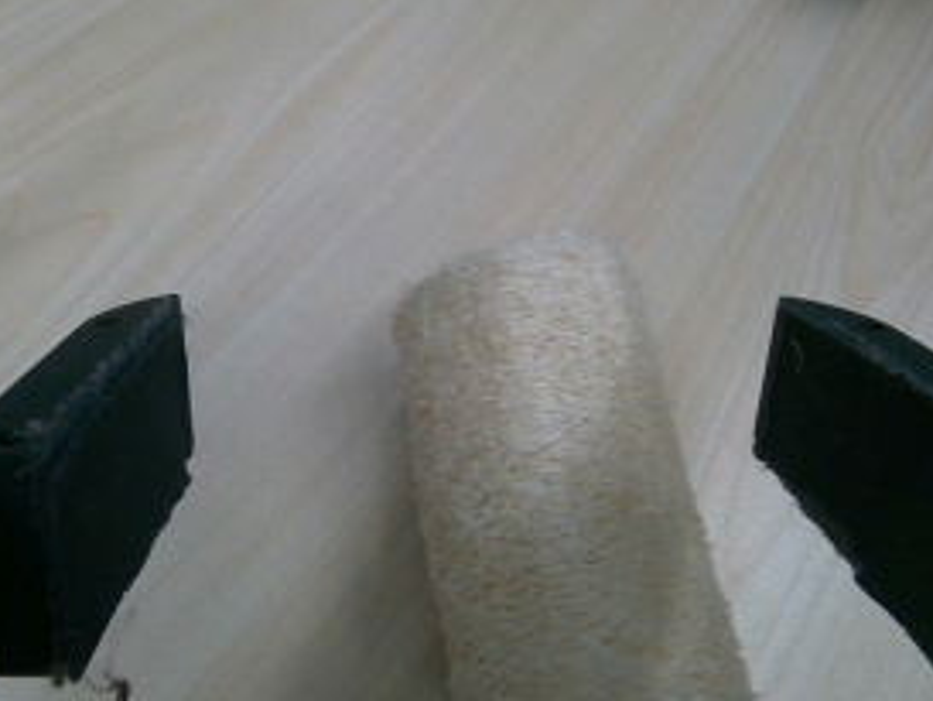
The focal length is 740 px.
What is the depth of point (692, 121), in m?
0.219
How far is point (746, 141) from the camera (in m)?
0.216
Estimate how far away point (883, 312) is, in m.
0.190
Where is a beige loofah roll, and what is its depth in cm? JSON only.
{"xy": [579, 596], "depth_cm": 10.7}
